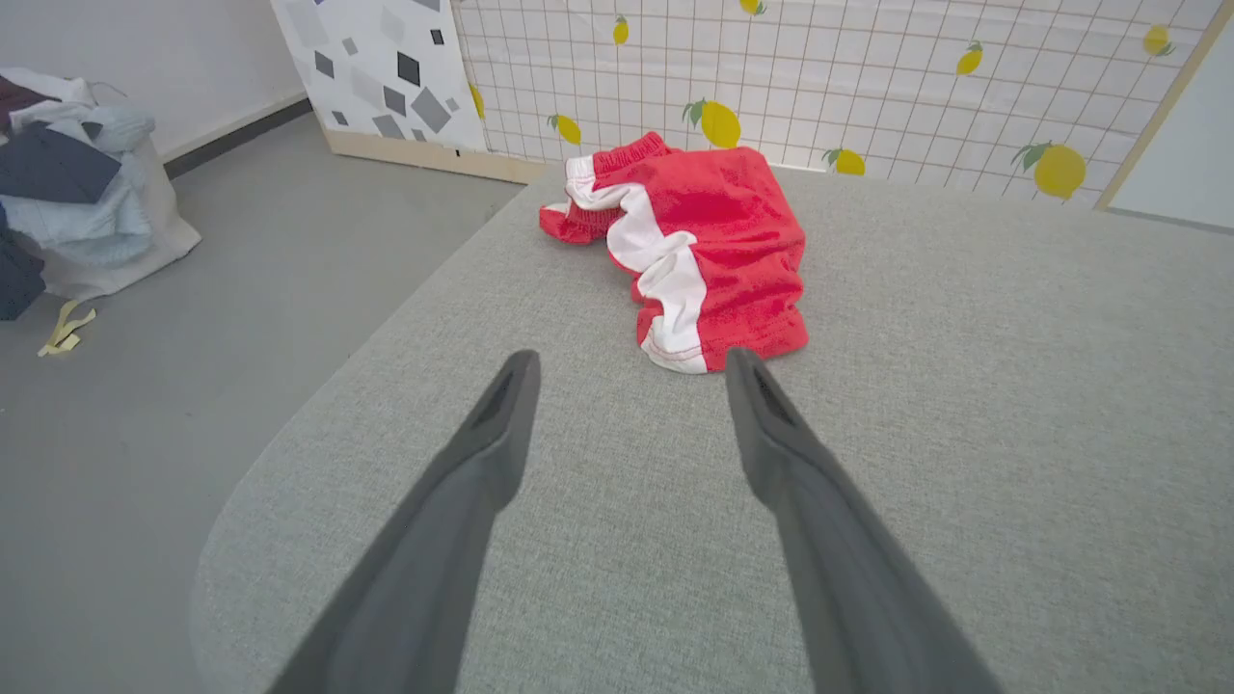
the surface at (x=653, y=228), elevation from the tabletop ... 4.0 centimeters
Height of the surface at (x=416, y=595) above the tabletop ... 15.5 centimeters
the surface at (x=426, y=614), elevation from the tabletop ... 15.3 centimeters
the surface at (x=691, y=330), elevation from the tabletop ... 2.4 centimeters
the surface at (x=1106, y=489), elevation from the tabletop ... 0.0 centimeters
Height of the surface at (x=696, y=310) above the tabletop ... 3.1 centimeters
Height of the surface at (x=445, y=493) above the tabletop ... 15.2 centimeters
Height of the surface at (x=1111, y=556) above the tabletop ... 0.0 centimeters
